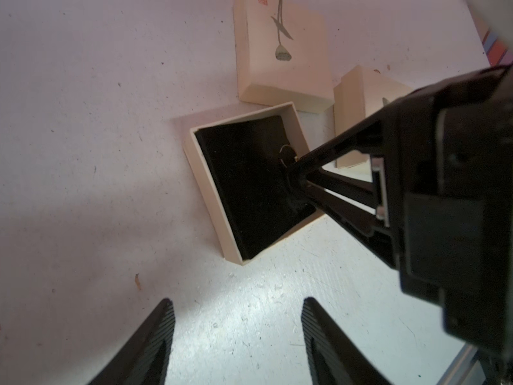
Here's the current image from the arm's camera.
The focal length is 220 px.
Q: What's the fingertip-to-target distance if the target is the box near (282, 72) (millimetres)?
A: 168 millimeters
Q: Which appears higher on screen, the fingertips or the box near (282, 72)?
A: the box near (282, 72)
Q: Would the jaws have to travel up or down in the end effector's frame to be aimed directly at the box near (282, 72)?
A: up
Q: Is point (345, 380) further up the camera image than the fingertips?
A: no
